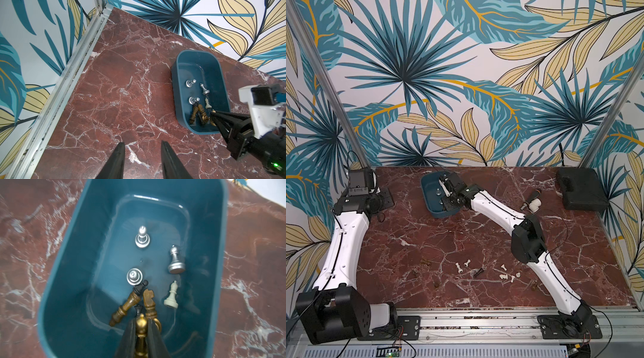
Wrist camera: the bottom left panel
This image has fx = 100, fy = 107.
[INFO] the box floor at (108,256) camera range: 16.8 cm
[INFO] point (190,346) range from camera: 10.4 cm
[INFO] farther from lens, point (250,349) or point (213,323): Point (250,349)
